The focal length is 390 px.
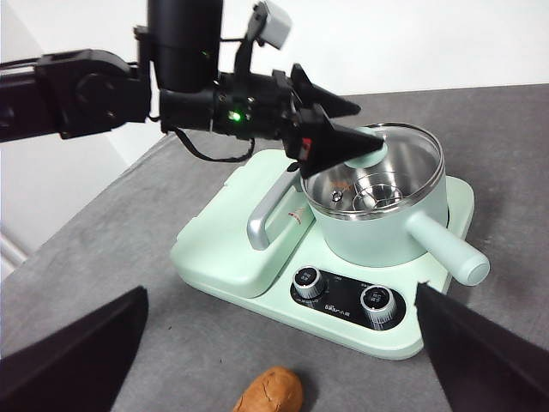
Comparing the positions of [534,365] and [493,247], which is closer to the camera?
[534,365]

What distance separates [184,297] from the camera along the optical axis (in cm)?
58.7

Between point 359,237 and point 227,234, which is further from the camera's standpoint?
point 227,234

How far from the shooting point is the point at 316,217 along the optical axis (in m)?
0.444

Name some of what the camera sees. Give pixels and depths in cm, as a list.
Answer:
- potato (270, 390): 38.7 cm

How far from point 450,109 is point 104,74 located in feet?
1.972

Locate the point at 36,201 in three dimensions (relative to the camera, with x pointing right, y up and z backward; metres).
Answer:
(-0.852, 0.012, -1.352)

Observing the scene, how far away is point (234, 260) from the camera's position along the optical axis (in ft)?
1.586

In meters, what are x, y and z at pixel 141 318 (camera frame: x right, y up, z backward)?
(-0.043, -0.035, -0.119)

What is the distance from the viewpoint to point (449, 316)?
0.325ft

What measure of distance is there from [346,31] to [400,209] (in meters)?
0.537

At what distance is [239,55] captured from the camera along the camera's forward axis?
13.58 inches

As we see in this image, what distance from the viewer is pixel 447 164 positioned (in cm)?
60.5

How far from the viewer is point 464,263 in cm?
33.2

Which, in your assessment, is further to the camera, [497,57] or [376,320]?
[497,57]

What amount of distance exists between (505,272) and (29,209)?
1.441 metres

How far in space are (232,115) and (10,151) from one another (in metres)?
1.244

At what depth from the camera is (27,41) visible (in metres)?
1.233
